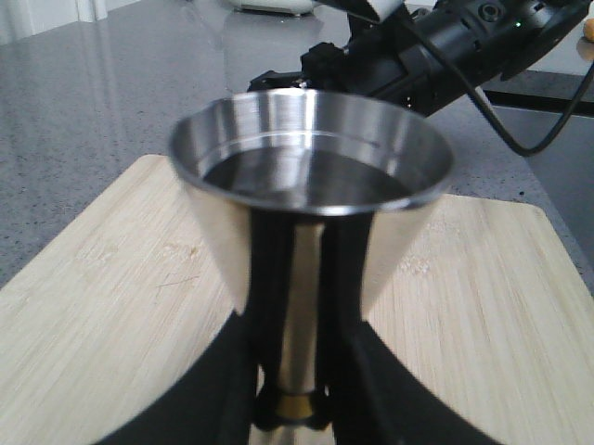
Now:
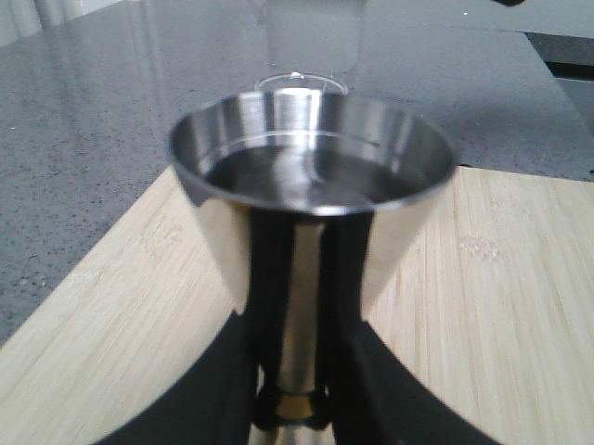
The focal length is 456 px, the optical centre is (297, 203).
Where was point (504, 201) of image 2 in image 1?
[437, 220]
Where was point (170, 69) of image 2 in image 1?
[120, 91]
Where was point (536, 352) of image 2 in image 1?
[458, 364]
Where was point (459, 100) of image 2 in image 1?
hidden
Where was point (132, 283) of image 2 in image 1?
[60, 305]
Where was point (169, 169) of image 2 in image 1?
[110, 188]
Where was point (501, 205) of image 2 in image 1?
[434, 224]
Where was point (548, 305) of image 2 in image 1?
[472, 318]
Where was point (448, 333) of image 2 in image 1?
hidden
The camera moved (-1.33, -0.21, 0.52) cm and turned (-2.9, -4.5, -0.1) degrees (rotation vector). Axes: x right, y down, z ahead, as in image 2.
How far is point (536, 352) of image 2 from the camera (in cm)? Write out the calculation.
In image 1: (458, 364)
Lens distortion: small
Corrected for the turn = (458, 364) rotated by (2.9, 4.5, 0.1) degrees = (496, 343)
Disparity in x = 496 − 536 = -40 px
Pixels from centre = 496 − 297 = 199 px
Depth = (focal length × move right − pixels from centre × move ahead) / disparity = (456 × (-1.33) − 199 × 0.52) / (-40) = (-606.48 − 103.48) / (-40) = -709.96 / (-40) = 17.7 cm
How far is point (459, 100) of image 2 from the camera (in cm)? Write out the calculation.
In image 1: hidden, so can't triangulate
Depth ≈ 44.7 cm
